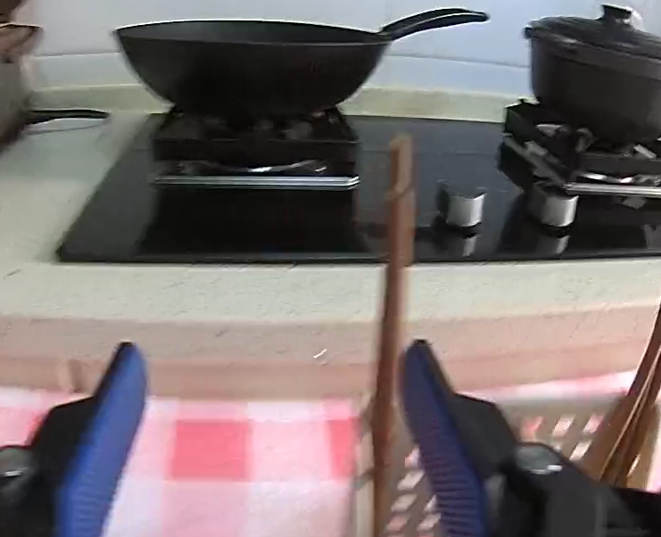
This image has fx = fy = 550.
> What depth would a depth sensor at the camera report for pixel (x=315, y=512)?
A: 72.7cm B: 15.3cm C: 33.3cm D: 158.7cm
C
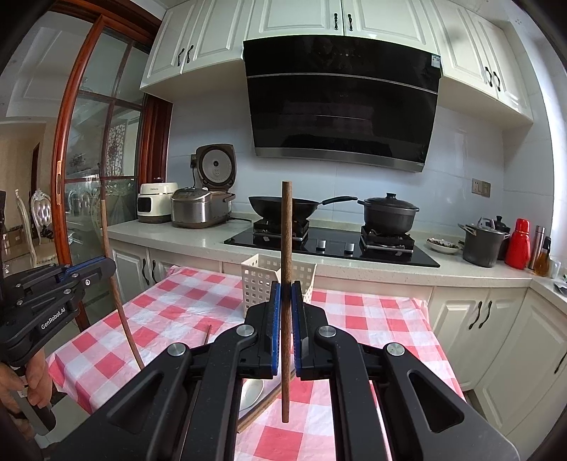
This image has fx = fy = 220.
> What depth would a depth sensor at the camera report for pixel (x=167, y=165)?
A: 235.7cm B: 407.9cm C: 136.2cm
C
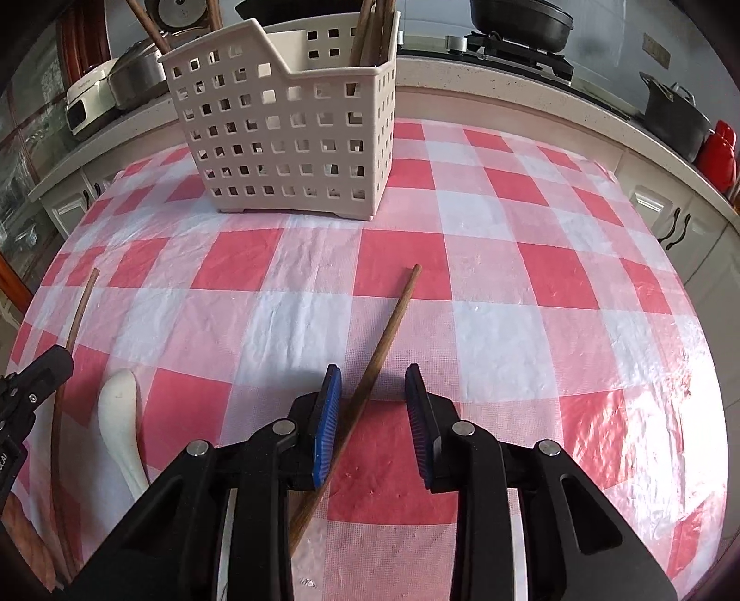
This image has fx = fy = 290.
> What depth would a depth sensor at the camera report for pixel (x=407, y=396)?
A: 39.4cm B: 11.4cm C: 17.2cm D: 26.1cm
B
